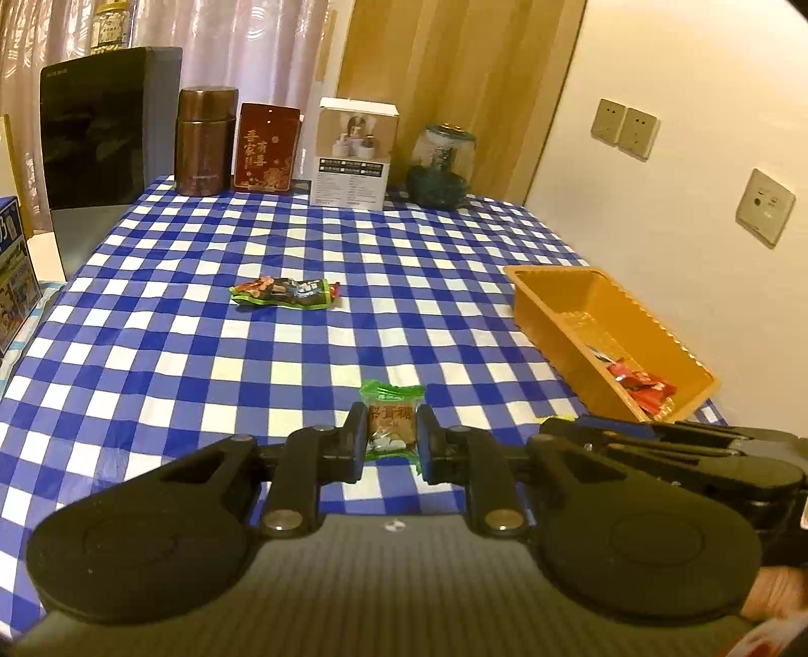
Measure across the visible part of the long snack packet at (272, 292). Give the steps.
True size ≈ 11.8 cm
Endpoints: (229, 291), (338, 295)
Size in pixels = √((338 - 229)² + (295 - 291)²) = 109 px
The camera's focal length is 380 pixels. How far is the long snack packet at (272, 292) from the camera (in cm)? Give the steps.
Distance = focal length · true size / size in pixels = 380 · 11.8 / 109 = 41.1 cm
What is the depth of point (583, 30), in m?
0.587
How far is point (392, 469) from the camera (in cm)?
26.9
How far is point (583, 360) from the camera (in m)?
0.339
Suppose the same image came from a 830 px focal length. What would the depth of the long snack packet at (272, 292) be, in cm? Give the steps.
Distance = focal length · true size / size in pixels = 830 · 11.8 / 109 = 89.9 cm
